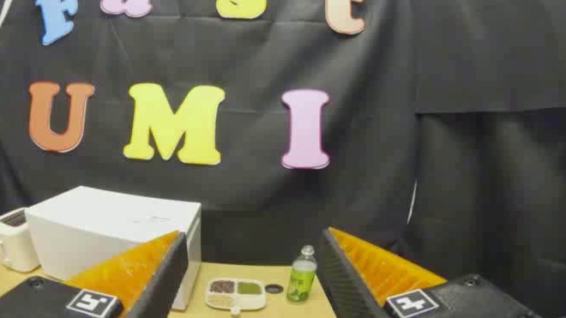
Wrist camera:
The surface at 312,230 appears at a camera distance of 1014 mm.
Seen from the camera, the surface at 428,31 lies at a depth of 834 mm.
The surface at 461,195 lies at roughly 767 mm from the camera.
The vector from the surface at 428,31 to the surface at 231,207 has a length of 1056 mm.
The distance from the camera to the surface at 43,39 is 676 mm.
